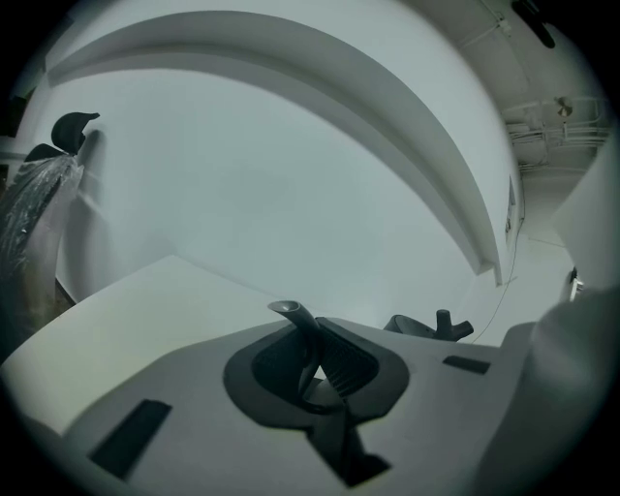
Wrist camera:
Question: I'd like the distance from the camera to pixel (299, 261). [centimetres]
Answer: 43.3 cm

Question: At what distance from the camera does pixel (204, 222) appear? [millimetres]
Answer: 352 mm

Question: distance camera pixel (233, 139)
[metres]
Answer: 0.320 m

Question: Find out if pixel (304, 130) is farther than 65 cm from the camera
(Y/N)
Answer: N

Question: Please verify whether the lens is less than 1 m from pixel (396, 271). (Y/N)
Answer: Y

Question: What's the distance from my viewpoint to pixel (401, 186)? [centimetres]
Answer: 45.7 cm

